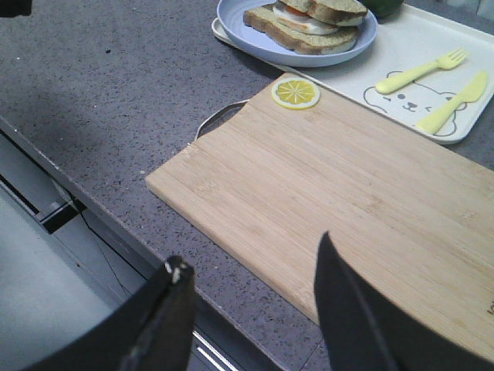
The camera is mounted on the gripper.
forward gripper travel left to the wooden cutting board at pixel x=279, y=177 (inches): 10.0
lateral move to align with the lemon slice (inches): 2.2 right
lens-to-plate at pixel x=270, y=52 distance (inches): 18.5
the plate left/right from fingers (inches): 1.0 right
